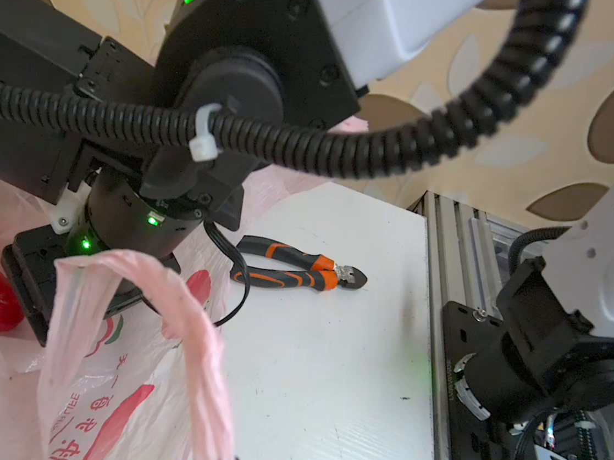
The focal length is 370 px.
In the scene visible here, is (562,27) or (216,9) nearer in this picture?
(562,27)

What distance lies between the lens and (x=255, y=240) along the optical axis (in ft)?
1.344

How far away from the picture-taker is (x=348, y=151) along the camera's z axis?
0.297 ft

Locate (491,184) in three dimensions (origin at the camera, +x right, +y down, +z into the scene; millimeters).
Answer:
(254, -56, 620)

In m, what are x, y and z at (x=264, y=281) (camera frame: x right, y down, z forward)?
(-0.046, 0.051, 0.382)

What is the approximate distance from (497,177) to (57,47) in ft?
1.959

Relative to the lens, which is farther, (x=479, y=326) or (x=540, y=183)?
(x=540, y=183)

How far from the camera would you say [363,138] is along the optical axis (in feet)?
0.299

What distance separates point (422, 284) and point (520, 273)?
16.3cm

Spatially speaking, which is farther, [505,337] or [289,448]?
[505,337]

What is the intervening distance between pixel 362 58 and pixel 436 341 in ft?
1.160

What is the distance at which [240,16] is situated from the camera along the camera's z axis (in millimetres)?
121

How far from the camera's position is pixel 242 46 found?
4.91 inches

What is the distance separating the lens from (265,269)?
38.5 cm

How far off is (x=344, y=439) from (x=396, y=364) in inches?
3.90

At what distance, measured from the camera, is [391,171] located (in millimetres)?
90

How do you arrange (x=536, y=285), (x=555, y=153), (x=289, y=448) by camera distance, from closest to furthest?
(x=289, y=448)
(x=536, y=285)
(x=555, y=153)

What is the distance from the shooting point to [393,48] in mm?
129

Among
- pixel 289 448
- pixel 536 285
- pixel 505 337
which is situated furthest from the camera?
pixel 505 337

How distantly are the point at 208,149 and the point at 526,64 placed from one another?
6.9cm

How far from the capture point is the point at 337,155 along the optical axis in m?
0.091

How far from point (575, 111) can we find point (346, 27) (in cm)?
52.2

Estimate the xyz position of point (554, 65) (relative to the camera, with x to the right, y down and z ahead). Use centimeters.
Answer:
(4.4, -2.8, 8.4)
